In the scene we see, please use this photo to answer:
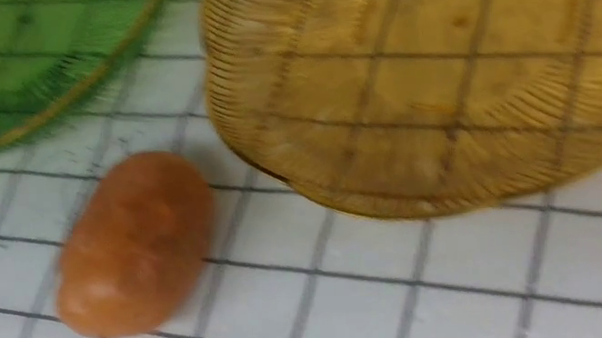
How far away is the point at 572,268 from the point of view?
34.2 cm

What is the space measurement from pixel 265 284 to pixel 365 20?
0.150 meters

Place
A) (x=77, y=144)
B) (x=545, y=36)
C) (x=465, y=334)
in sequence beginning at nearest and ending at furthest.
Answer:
(x=465, y=334), (x=545, y=36), (x=77, y=144)

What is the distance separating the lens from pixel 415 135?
394mm

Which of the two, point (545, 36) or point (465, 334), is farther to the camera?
point (545, 36)

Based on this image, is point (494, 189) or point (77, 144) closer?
point (494, 189)

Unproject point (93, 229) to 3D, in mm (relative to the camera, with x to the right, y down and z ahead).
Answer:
(-92, 27, 361)

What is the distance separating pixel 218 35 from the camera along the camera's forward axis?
42.6 centimetres

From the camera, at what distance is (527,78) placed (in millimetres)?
390

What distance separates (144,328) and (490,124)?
0.600 feet

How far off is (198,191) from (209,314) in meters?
0.059

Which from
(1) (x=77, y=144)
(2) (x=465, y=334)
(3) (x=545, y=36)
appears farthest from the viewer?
(1) (x=77, y=144)

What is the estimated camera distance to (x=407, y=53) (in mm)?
419

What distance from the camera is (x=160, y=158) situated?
15.25 inches

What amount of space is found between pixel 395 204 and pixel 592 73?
108 mm

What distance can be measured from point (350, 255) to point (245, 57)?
12.3 centimetres

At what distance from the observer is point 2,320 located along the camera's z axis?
42.2cm

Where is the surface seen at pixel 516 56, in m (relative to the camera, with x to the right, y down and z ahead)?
(0.101, -0.052, 0.398)

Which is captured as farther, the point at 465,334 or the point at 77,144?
the point at 77,144

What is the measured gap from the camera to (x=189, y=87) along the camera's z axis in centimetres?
45.7

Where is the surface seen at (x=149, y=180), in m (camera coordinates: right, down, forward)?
(-0.069, 0.005, 0.373)

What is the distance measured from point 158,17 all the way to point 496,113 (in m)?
0.210

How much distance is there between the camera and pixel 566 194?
0.357 m
